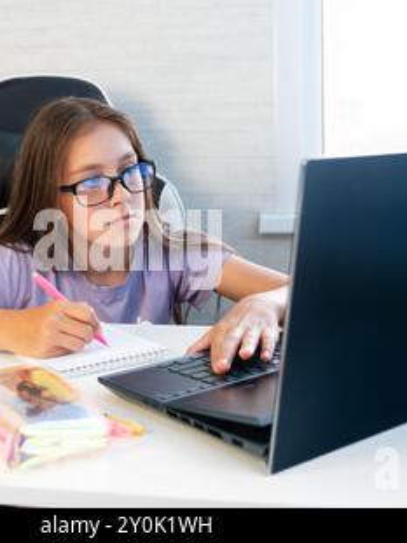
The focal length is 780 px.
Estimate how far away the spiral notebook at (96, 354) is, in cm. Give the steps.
Edges: (31, 362), (166, 348)
Physical size ≈ 17.9 cm
Apparent size = √((166 − 31)² + (362 − 348)²) = 136 px
Depth = focal length × physical size / apparent size = 780 × 17.9 / 136 = 102.7 cm
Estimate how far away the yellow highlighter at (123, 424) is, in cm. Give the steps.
Edges: (107, 422), (144, 431)
Physical size ≈ 3.9 cm
Apparent size = √((144 − 107)² + (431 − 422)²) = 38 px
Depth = focal length × physical size / apparent size = 780 × 3.9 / 38 = 80.1 cm
